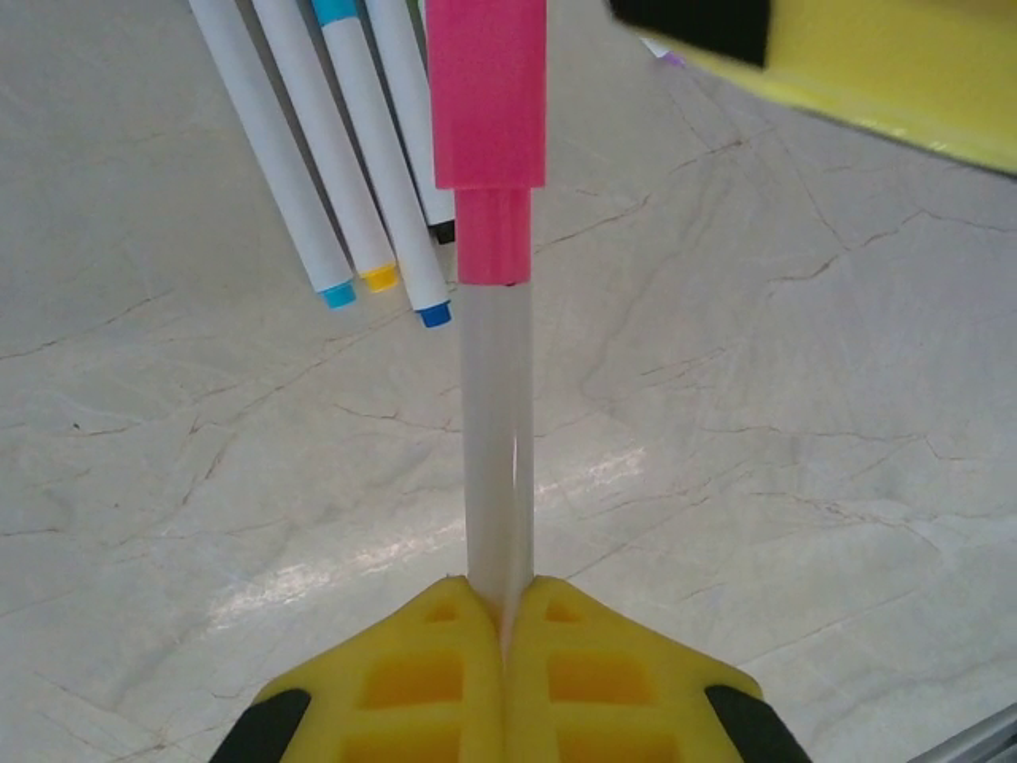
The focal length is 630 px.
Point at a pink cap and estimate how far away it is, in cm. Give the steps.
Position in the image: (485, 43)
Opposite edges: (434, 142), (544, 142)
Apparent size = 544 − 434 = 110 px
Real size ≈ 1.2 cm
Depth = focal length × real size / apparent size = 630 × 1.2 / 110 = 6.9 cm
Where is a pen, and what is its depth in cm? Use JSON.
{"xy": [231, 46], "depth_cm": 13.5}
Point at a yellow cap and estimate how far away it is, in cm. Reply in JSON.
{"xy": [378, 278], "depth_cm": 15.2}
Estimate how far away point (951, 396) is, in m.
0.241
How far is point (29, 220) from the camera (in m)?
0.133
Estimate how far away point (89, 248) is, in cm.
13.8
